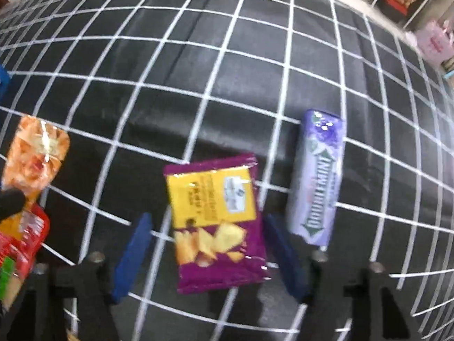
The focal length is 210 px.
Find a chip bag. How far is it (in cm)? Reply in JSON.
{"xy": [220, 251], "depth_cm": 11.0}
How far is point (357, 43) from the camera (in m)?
0.155
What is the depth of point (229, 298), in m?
0.112
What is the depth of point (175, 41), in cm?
15.5
